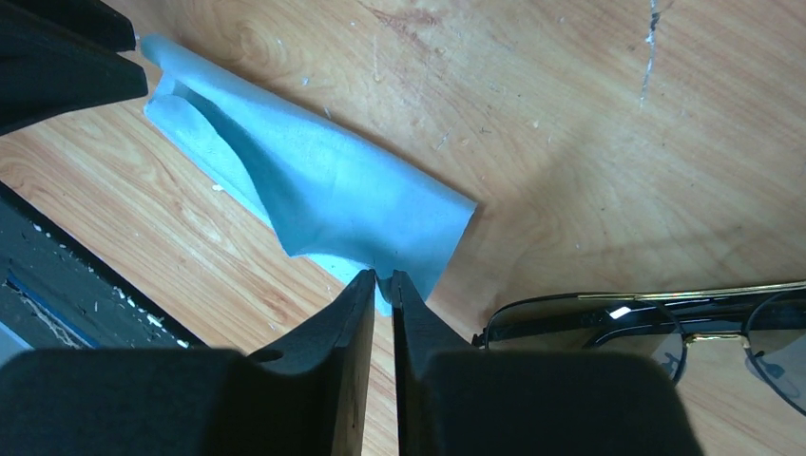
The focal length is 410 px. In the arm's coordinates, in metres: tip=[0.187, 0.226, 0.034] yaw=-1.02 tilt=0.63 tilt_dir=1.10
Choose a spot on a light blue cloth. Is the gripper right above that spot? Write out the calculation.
Light blue cloth: at (354, 208)
Going straight down, the gripper lands at: (397, 263)
Offset right in the picture: about -0.019 m
Offset up in the picture: about 0.021 m
Picture right, in the arm's axes = (cos(yaw), sin(yaw)) = (cos(-1.02), sin(-1.02)) = (0.523, -0.852)
Picture up, in the arm's axes = (-sin(yaw), cos(yaw)) = (0.852, 0.523)
Move = offset right * picture right + offset up * picture up = -0.019 * (0.523, -0.852) + 0.021 * (0.852, 0.523) = (0.008, 0.027) m
Target = tip + move = (0.187, 0.226) + (0.008, 0.027) = (0.195, 0.253) m
Length of the move = sqrt(0.008^2 + 0.027^2) = 0.028 m
Lined up (within 0.02 m)? 0.028 >= 0.02, so no
